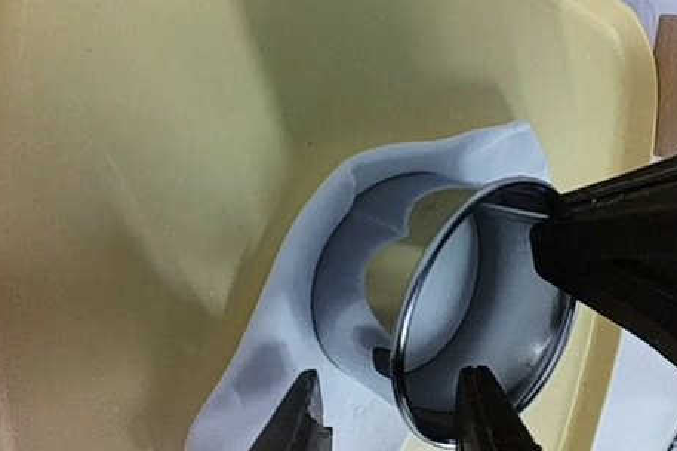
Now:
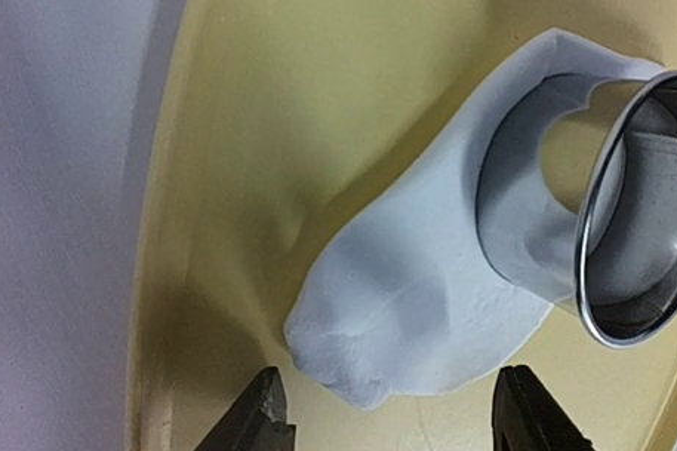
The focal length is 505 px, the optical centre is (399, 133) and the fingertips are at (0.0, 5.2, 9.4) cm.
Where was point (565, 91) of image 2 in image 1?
[380, 213]
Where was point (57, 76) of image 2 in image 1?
out of view
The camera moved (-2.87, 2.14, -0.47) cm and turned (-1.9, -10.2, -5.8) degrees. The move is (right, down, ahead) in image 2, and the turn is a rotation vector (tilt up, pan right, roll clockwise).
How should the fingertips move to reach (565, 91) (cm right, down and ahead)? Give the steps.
Same point in image 1: (380, 213)
Lens distortion: small
With the camera's turn undone = (380, 213) rotated by (1.9, 10.2, 5.8) degrees = (463, 199)
Shift in y = 199 - 91 = 108 px
Pixels from centre = 199 - 133 = 66 px
Depth = (focal length · move down - pixels from centre · move ahead) / shift = (505 · 2.14 - 66 · (-0.47)) / 108 = (1080.7 - (-31.02)) / 108 = 1111.72 / 108 = 10.3 cm
Right of the camera = (x - centre x) · depth / focal length = (565 - 399) · 10.3 / 505 = 3.4 cm
Down from the camera = (y - centre y) · depth / focal length = (91 - 133) · 10.3 / 505 = -0.9 cm
From the fingertips = (right, down, depth) - fingertips = (3.4, -0.9, 10.3) - (0.0, 5.2, 9.4) = (3.4, -6.1, 0.9) cm
Would closing now pinch that exact spot? no
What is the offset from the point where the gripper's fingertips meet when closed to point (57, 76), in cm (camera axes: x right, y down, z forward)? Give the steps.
Same point in image 1: out of view, so can't triangulate
Estimated depth ≈ 7.5 cm
Right of the camera ≈ -6.0 cm
Down from the camera ≈ -1.0 cm
From the fingertips = (right, down, depth) - fingertips = (-6.0, -1.0, 7.5) - (0.0, 5.2, 9.4) = (-6.0, -6.2, -1.9) cm
Would closing now pinch that exact spot? no
